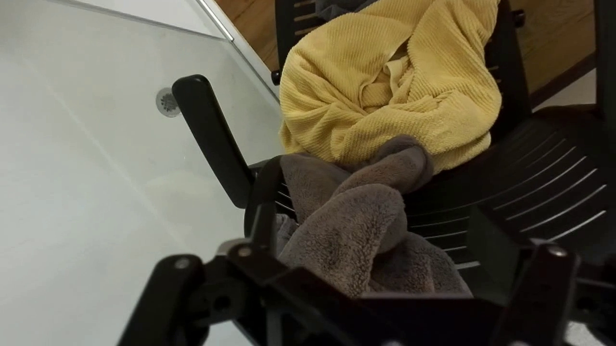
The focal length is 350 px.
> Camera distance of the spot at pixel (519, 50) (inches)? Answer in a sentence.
It's 25.7in away.
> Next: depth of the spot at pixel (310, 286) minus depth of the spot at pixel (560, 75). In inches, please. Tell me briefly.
Around -38.7in, I think.
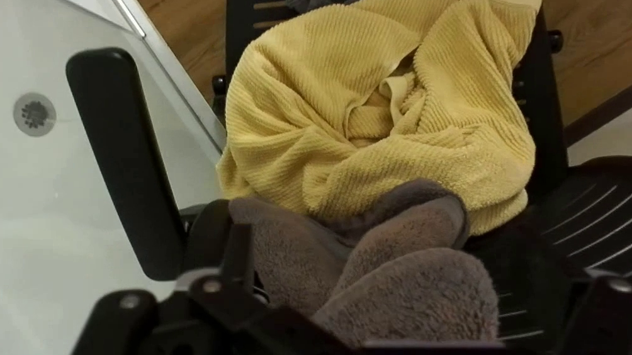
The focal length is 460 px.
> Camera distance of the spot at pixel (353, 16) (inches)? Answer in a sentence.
It's 23.8in away.
